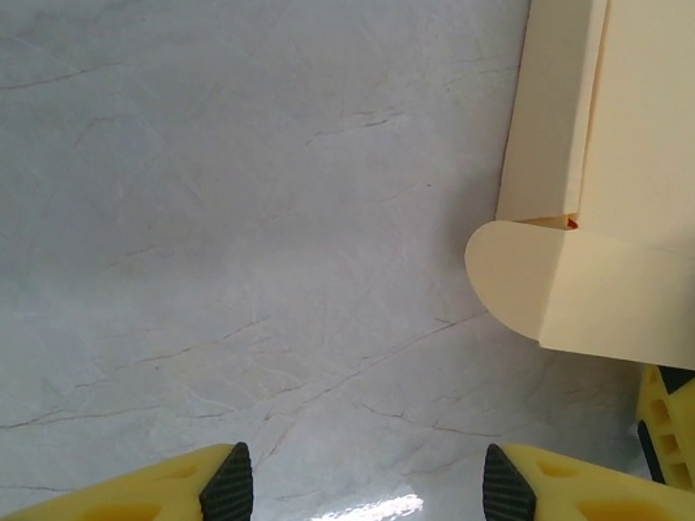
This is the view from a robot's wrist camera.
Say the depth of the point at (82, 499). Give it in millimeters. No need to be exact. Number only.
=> 69
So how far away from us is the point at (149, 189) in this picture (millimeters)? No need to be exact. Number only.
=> 163
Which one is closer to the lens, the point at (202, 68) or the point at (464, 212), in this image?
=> point at (202, 68)
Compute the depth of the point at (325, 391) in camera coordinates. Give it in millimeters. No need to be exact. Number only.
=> 180
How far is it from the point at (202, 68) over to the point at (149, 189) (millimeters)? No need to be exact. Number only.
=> 43
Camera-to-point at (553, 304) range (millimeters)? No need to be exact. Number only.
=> 161
